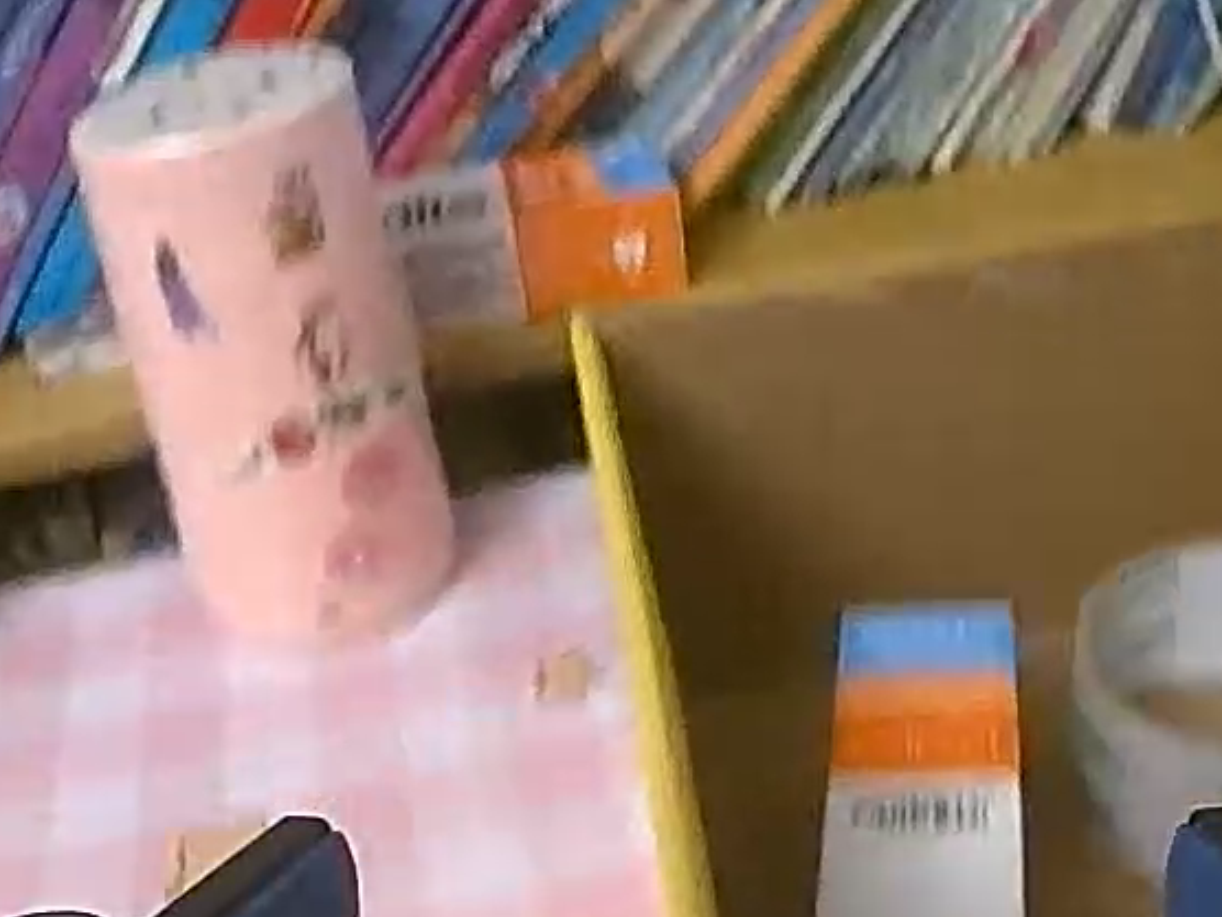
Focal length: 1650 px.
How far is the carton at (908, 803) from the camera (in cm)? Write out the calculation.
Physical span ~ 4.1 cm
Endpoints: (825, 803), (1023, 803)
Span in the image = 1023 - 825 = 198 px
Distance = focal length * physical span / span in the image = 1650 * 4.1 / 198 = 34.2 cm
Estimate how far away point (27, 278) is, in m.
0.568
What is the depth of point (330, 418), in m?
0.451
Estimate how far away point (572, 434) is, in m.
0.601
